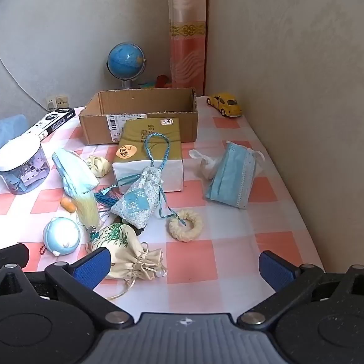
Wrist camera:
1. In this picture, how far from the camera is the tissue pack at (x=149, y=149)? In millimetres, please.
~316 mm.
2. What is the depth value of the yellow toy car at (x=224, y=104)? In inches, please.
~21 in.
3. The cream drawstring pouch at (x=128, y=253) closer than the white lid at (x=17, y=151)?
Yes.
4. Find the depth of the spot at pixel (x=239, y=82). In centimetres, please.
~56 cm.
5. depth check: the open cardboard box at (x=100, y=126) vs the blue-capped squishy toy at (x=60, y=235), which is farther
The open cardboard box.
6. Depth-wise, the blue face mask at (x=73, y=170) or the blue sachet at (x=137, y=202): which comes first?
The blue sachet.
